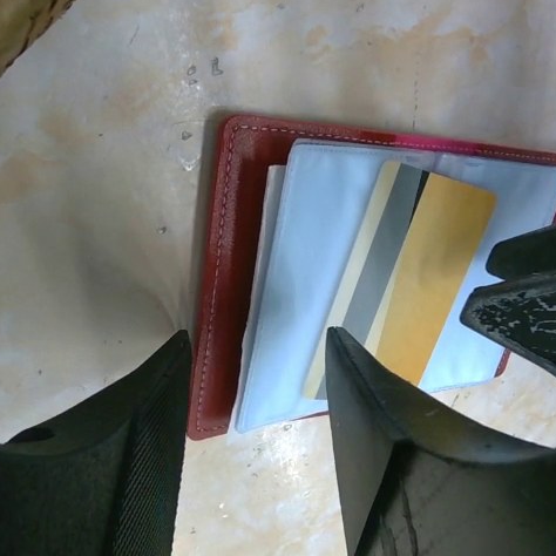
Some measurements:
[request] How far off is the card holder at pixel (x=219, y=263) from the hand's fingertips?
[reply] 0.026 meters
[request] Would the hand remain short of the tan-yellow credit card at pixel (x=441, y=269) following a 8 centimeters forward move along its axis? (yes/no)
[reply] no
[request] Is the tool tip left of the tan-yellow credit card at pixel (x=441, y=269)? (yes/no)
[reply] yes
